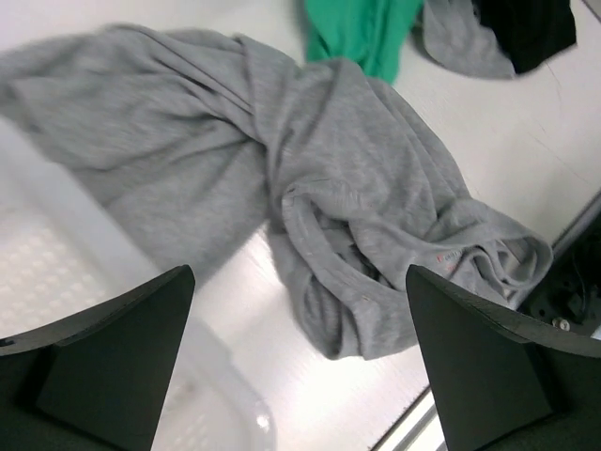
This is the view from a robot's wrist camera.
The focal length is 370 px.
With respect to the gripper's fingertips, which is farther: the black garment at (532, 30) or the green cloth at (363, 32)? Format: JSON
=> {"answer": "black garment"}
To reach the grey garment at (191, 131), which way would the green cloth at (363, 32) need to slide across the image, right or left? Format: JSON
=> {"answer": "left"}
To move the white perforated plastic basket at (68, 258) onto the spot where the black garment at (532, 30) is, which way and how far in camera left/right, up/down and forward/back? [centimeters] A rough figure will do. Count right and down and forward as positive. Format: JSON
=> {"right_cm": 41, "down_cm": -22, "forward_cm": 9}
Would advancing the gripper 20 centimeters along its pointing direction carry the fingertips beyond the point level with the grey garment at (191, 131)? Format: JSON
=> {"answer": true}
